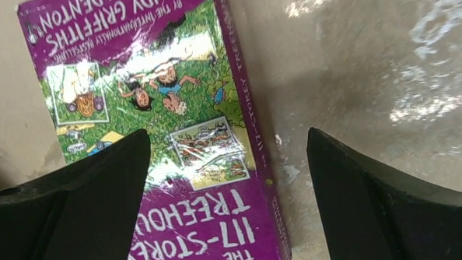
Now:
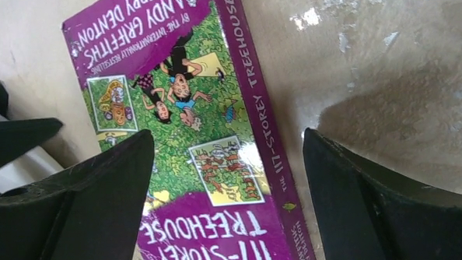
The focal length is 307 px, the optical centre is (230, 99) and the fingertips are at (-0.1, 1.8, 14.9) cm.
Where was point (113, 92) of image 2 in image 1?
[81, 81]
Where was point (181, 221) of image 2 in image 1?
[155, 213]
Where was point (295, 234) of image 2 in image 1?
[274, 207]
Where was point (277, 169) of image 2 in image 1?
[259, 147]
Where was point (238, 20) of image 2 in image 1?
[226, 10]
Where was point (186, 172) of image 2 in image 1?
[165, 159]
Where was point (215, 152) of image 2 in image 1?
[200, 135]
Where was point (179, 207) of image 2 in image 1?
[153, 198]
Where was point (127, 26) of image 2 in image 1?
[106, 10]
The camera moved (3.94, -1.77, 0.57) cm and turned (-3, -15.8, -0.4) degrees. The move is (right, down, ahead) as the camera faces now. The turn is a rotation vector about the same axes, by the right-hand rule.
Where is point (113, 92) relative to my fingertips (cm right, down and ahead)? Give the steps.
Match in image 1: (81, 81)
Lens distortion: small
Without the rotation = (81, 81) rotated by (3, 15.8, 0.4) degrees = (175, 66)
Parallax in x = 175 - 113 = 62 px
Pixels from centre = 175 - 230 = -55 px
Depth = (focal length · move right - pixels from centre · move ahead) / parallax = (307 · 3.94 - (-55) · 0.57) / 62 = (1209.58 - (-31.35)) / 62 = 1240.93 / 62 = 20.0 cm
Right of the camera = (x - centre x) · depth / focal length = (113 - 230) · 20.0 / 307 = -7.6 cm
Down from the camera = (y - centre y) · depth / focal length = (92 - 99) · 20.0 / 307 = -0.5 cm
From the fingertips = (right, down, depth) - fingertips = (-7.6, -0.5, 20.0) - (-0.1, 1.8, 14.9) = (-7.5, -2.3, 5.1) cm
Between the fingers? no
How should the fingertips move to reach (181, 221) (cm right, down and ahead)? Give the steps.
Match in image 1: (155, 213)
Lens distortion: small
Without the rotation = (155, 213) rotated by (3, 15.8, 0.4) degrees = (241, 192)
Parallax in x = 241 - 181 = 60 px
Pixels from centre = 241 - 230 = 11 px
Depth = (focal length · move right - pixels from centre · move ahead) / parallax = (307 · 3.94 - 11 · 0.57) / 60 = (1209.58 - 6.27) / 60 = 1203.31 / 60 = 20.1 cm
Right of the camera = (x - centre x) · depth / focal length = (181 - 230) · 20.1 / 307 = -3.2 cm
Down from the camera = (y - centre y) · depth / focal length = (221 - 99) · 20.1 / 307 = 8.0 cm
From the fingertips = (right, down, depth) - fingertips = (-3.2, 8.0, 20.1) - (-0.1, 1.8, 14.9) = (-3.1, 6.2, 5.2) cm
Between the fingers? no
